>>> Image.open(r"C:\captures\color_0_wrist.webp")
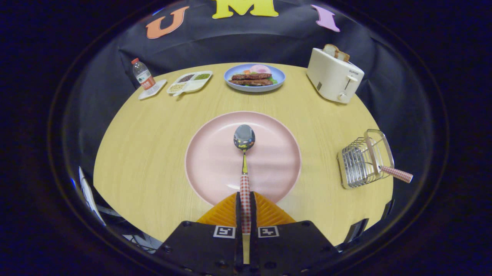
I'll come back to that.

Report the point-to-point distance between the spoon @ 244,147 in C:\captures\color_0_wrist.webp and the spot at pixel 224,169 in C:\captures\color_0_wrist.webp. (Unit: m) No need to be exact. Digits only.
0.06
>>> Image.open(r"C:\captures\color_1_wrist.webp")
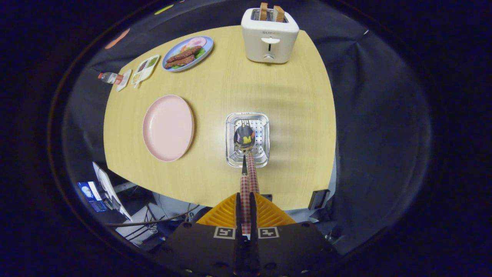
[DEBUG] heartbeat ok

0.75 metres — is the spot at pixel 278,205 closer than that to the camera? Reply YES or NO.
YES
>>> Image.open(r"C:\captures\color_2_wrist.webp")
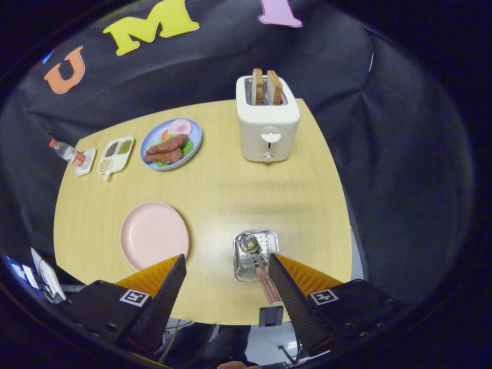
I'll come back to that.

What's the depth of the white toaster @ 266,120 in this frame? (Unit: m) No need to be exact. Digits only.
0.28
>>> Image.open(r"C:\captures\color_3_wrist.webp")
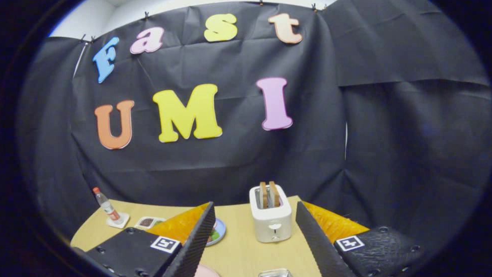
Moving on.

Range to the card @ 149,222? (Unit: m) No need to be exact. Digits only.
0.49
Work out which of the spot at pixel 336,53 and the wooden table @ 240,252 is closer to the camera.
wooden table @ 240,252
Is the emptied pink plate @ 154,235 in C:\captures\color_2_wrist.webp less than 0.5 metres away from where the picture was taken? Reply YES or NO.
YES
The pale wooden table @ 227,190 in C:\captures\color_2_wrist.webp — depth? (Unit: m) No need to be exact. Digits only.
0.39
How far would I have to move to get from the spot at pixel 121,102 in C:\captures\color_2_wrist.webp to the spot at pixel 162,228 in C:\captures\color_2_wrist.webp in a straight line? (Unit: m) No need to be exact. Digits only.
0.67
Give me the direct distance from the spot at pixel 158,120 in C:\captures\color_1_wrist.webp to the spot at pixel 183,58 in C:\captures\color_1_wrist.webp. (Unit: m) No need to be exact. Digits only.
0.24
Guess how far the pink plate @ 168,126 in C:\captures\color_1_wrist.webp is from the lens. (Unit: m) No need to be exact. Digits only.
0.31
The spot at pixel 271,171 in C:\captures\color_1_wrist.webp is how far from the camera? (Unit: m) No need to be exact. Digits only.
0.30
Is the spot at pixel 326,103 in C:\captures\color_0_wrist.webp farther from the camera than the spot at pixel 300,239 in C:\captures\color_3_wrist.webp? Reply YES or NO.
NO
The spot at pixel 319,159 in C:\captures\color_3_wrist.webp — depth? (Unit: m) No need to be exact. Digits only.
0.81
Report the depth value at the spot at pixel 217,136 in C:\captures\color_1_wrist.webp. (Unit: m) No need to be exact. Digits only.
0.31
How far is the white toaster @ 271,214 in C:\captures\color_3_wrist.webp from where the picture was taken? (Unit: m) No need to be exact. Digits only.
0.39
